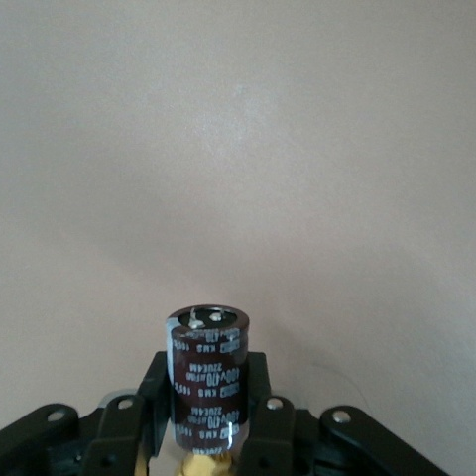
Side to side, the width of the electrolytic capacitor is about 28 mm.
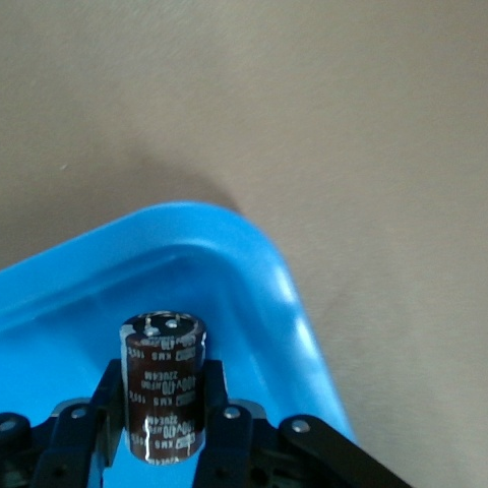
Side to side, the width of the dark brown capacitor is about 27 mm.
